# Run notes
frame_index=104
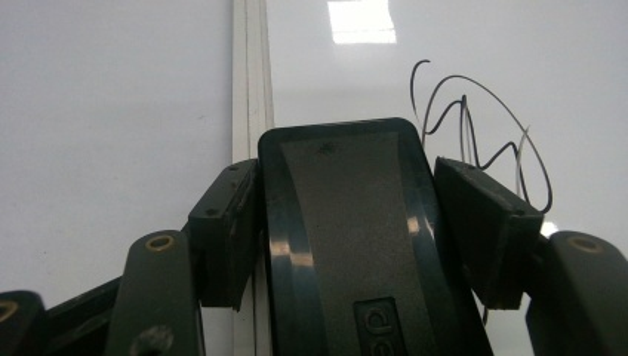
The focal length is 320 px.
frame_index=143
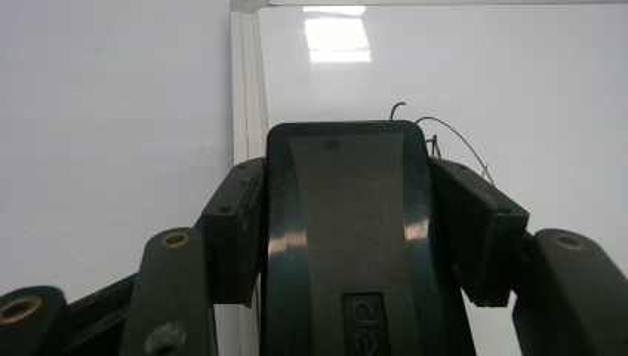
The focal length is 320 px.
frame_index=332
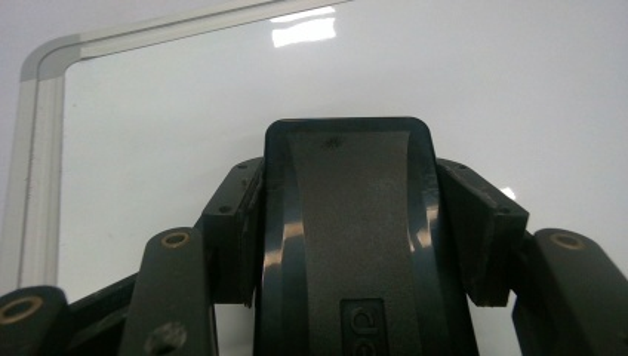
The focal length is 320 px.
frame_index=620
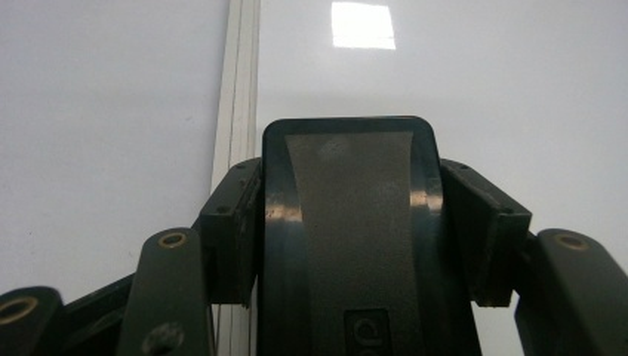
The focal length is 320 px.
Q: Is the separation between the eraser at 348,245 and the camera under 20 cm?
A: Yes.
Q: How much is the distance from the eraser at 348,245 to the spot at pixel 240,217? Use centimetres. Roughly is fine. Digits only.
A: 3
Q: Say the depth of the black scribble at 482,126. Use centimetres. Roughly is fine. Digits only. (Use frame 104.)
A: 14
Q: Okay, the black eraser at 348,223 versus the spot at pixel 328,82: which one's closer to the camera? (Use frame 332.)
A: black eraser at 348,223
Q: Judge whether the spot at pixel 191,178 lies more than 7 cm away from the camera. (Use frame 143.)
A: Yes.
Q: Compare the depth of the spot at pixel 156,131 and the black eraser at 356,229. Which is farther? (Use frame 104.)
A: spot at pixel 156,131
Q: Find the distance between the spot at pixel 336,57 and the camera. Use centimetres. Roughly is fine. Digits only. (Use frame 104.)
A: 16
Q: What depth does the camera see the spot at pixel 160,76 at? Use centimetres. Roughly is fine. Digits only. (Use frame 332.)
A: 15
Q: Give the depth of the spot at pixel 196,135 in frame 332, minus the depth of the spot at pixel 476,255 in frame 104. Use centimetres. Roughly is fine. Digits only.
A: 6
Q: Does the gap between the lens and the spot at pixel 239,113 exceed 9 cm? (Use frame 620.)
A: Yes.
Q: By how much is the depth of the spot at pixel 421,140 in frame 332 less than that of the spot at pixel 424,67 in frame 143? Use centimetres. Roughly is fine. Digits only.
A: 10
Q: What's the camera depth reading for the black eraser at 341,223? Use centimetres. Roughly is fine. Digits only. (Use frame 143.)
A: 8
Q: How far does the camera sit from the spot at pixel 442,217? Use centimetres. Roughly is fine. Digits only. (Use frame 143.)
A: 9
